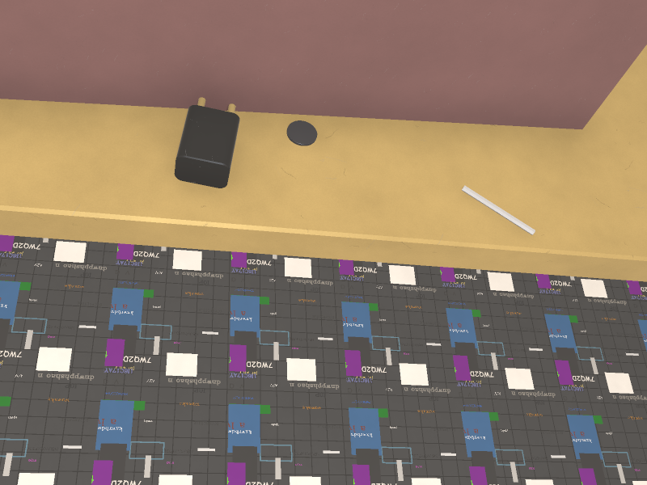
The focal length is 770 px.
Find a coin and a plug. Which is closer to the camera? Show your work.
Coin: at (302, 132), depth ≈ 50.2 cm
Plug: at (207, 145), depth ≈ 45.2 cm
Comparison: 45.2 < 50.2
Closer: plug
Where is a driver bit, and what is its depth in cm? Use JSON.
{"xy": [498, 210], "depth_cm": 50.2}
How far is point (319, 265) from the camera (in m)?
1.322
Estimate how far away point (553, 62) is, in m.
0.500
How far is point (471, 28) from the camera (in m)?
0.465
